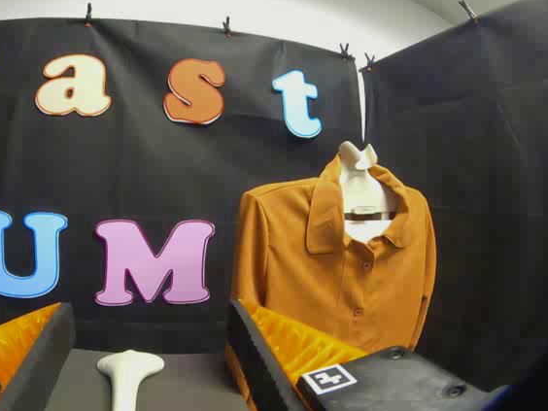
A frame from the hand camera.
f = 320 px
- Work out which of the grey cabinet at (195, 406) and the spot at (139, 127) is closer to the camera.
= grey cabinet at (195, 406)
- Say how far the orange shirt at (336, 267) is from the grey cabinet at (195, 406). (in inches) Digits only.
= 13.0
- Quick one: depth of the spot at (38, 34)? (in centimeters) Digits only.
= 64.6
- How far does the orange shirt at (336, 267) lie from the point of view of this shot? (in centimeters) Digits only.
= 49.1
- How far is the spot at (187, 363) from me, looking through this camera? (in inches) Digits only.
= 20.8
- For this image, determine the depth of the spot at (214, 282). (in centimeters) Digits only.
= 99.1
